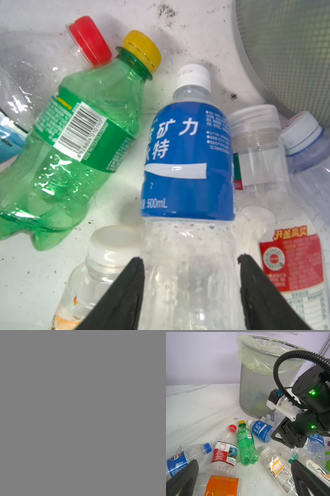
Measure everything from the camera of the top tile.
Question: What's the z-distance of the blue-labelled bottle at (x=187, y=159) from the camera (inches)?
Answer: 4.3 inches

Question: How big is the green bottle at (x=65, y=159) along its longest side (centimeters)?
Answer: 15.6 centimeters

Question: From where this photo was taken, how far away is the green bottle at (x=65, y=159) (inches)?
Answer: 4.6 inches

